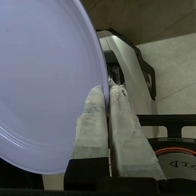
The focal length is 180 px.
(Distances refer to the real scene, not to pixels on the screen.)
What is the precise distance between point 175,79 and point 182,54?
139 millimetres

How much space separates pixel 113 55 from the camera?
2.643 ft

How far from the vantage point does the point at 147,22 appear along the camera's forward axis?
0.94 m

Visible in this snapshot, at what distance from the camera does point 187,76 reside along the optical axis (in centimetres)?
99.6

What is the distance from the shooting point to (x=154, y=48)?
98.5cm

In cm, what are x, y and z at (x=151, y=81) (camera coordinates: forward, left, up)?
(85.1, -25.4, 7.9)

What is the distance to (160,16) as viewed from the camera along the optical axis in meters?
0.92

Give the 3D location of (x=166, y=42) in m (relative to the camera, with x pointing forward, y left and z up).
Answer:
(0.957, -0.366, 0.294)

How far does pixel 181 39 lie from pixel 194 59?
13.0 centimetres

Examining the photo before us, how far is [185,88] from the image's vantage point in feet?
3.36

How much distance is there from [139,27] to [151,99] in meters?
0.41

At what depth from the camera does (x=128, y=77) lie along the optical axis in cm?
83.7

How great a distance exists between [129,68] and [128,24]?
12.01 inches

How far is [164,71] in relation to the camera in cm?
101.9

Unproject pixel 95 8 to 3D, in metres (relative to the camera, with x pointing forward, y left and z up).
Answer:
(0.985, 0.015, 0.499)

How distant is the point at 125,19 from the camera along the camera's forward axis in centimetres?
96.6
